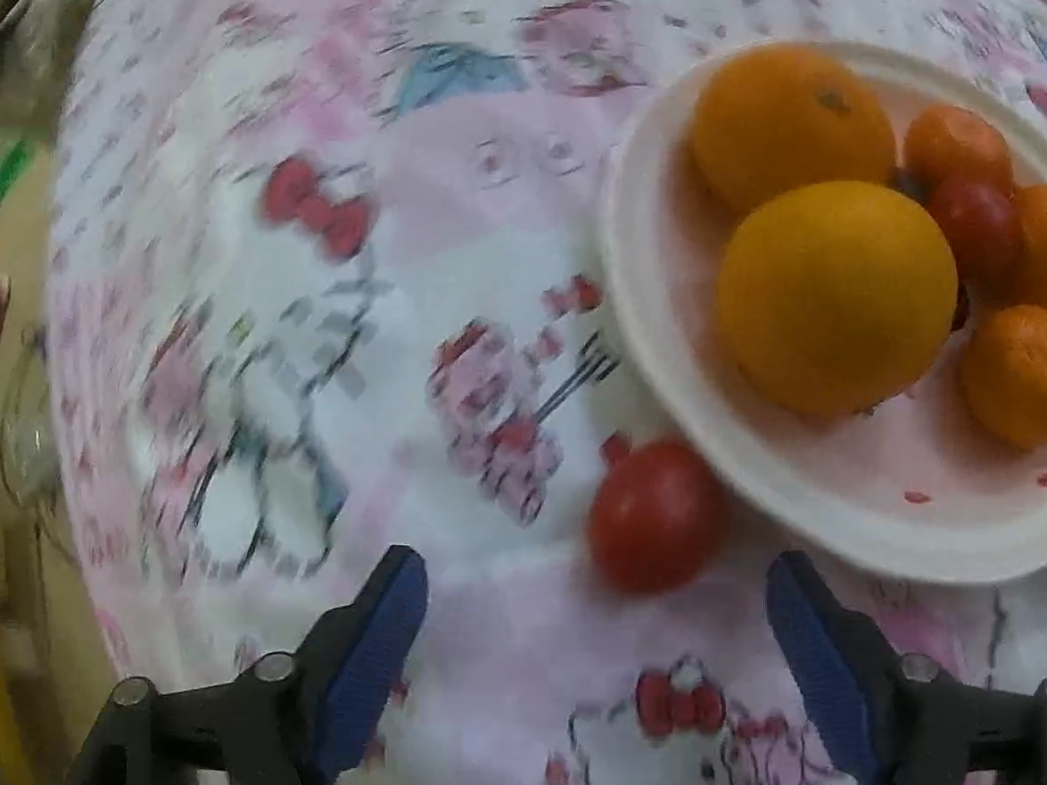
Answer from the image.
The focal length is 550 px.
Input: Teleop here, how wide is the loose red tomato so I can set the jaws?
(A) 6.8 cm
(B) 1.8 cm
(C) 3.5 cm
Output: C
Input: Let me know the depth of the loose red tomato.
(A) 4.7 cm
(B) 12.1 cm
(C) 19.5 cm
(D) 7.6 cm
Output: B
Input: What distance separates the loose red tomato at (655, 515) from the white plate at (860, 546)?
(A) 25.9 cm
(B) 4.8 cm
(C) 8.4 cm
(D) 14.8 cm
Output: B
